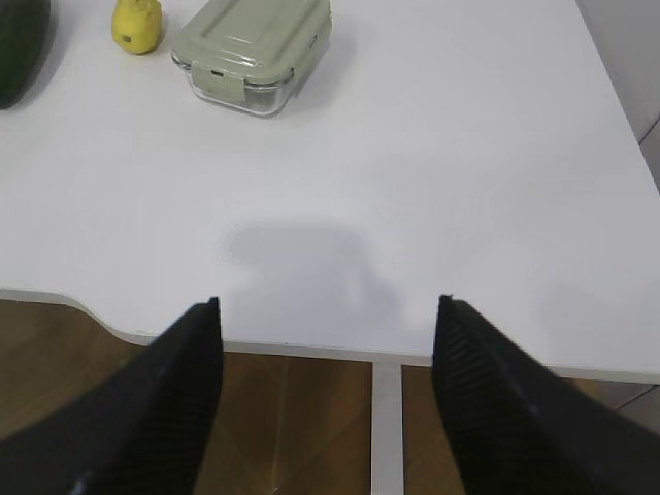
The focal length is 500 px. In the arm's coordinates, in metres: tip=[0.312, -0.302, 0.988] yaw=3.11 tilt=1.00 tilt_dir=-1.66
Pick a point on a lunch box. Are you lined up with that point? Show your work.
Lunch box: at (255, 46)
Where the gripper would land if lowered vertically: (289, 465)
Gap right in the image: about -0.038 m
Gap up in the image: about 0.301 m
Image right, in the arm's axes = (cos(yaw), sin(yaw)) = (cos(3.11), sin(3.11)) = (-1.000, 0.032)
Image up, in the arm's axes = (-sin(yaw), cos(yaw)) = (-0.032, -1.000)
Move = gap right * image right + gap up * image up = -0.038 * (-1.000, 0.032) + 0.301 * (-0.032, -1.000) = (0.028, -0.302) m
New position = tip + move = (0.312, -0.302) + (0.028, -0.302) = (0.340, -0.604) m
Length of the move = sqrt(0.028^2 + (-0.302)^2) = 0.303 m
Lined up (within 0.02 m)? 0.303 >= 0.02, so no
